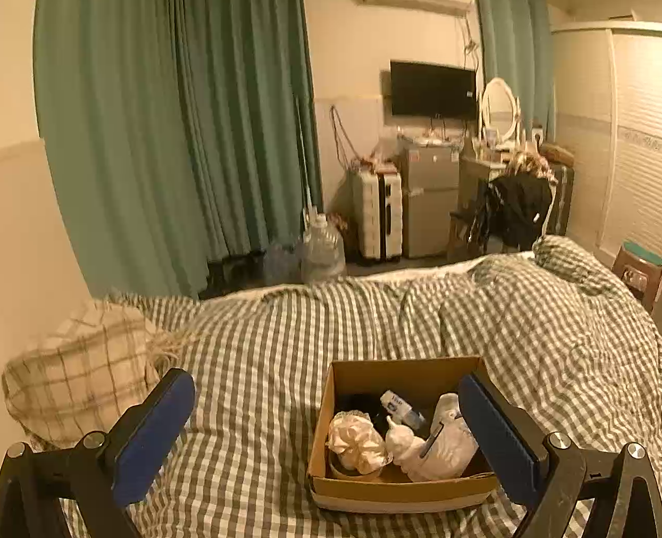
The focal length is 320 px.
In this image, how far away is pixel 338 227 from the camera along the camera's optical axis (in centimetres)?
215.8

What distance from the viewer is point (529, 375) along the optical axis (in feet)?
1.313

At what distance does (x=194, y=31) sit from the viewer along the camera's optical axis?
1612mm

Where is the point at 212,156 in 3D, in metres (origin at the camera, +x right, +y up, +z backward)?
(-0.844, 0.809, -2.087)

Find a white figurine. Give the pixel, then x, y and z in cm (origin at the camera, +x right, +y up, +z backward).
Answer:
(401, 437), at (8.9, -21.2, -35.9)

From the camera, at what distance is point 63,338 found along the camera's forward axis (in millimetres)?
394

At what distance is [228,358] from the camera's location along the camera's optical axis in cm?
46.7

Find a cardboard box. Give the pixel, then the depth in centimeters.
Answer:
(401, 489), 26.1 centimeters

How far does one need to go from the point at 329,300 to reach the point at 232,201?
185.3cm

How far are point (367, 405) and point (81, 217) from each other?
1.033 meters

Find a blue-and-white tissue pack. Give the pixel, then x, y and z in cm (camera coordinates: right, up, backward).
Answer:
(401, 406), at (9.4, -18.2, -39.4)

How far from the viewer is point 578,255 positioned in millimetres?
644

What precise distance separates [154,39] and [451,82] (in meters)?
2.112

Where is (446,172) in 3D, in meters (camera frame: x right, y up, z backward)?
(0.799, 0.676, -2.064)

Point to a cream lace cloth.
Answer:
[356, 445]

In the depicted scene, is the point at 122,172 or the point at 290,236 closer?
the point at 122,172

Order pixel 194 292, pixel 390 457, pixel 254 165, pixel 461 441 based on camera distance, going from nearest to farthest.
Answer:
pixel 461 441, pixel 390 457, pixel 194 292, pixel 254 165

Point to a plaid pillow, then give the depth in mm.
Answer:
(76, 372), 375 mm

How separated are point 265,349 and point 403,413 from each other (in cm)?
24.2

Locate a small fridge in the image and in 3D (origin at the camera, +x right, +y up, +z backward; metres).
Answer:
(429, 199), at (0.681, 0.481, -2.121)

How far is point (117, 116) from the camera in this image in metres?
1.021

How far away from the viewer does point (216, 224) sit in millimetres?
2286
